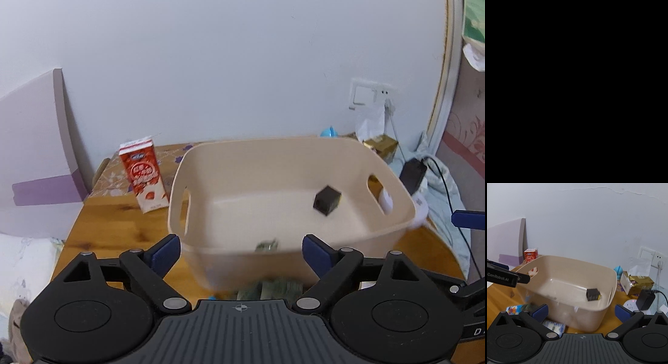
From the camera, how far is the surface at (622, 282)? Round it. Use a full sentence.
The range from the camera to the surface at (622, 282) is 44 centimetres.
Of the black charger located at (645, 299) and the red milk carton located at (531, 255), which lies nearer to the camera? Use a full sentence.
Looking at the black charger located at (645, 299) and the red milk carton located at (531, 255), the camera sits closer to the black charger.
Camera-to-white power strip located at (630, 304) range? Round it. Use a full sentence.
The distance between the lens and the white power strip located at (630, 304) is 30 centimetres.
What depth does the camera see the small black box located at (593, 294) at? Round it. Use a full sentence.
The camera sees the small black box located at (593, 294) at a depth of 34 centimetres.
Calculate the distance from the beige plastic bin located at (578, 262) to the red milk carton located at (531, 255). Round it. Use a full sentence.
The beige plastic bin located at (578, 262) and the red milk carton located at (531, 255) are 22 centimetres apart.
